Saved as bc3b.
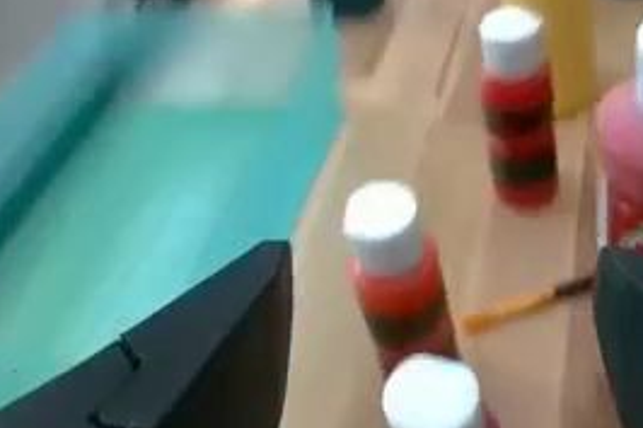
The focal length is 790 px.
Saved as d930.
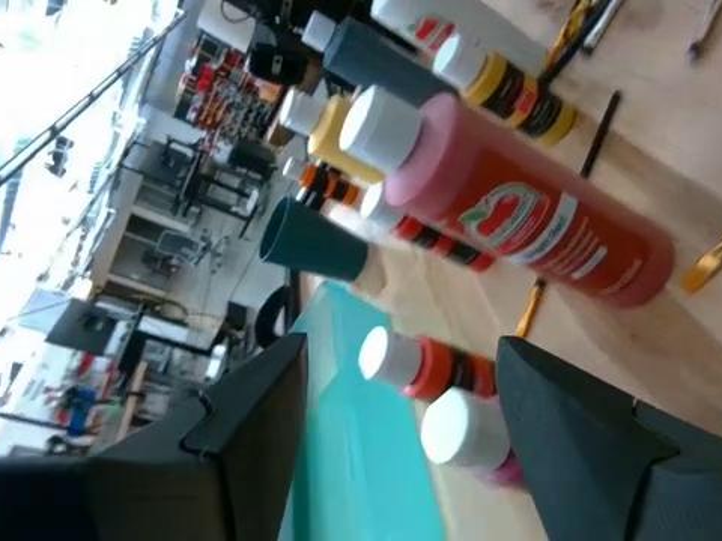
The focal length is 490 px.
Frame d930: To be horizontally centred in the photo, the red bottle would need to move left.
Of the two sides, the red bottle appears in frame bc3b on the right.
